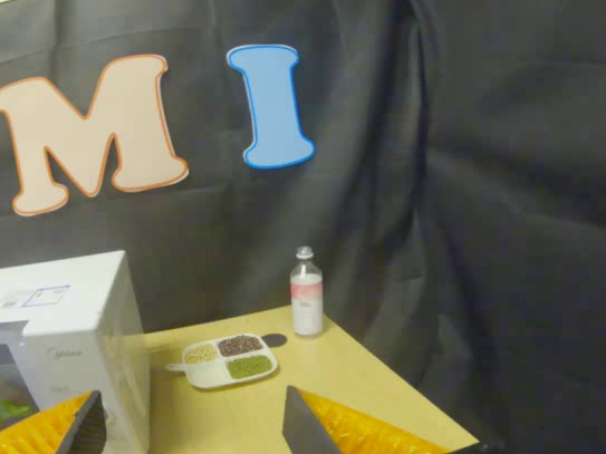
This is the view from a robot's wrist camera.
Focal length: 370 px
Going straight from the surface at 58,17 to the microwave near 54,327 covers 70.0 cm.
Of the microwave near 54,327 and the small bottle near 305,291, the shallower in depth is the microwave.
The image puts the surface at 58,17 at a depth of 48.2 cm.
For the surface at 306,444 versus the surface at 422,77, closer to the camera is the surface at 306,444.
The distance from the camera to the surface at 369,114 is 78.5 cm.
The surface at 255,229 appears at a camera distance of 74.2 cm.
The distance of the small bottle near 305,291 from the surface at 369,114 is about 47.4 cm.
